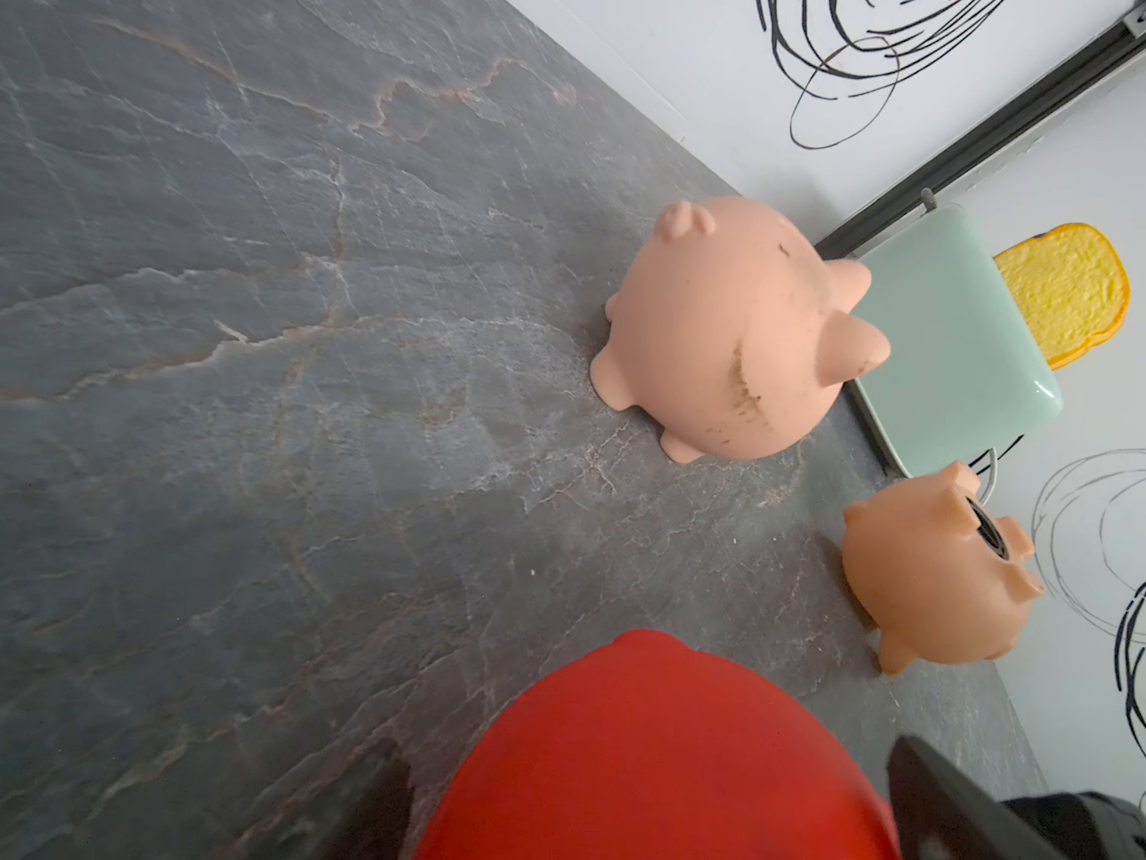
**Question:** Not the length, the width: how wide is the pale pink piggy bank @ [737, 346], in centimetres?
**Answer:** 10.6 cm

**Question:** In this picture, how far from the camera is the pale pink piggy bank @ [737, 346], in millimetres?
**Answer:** 202 mm

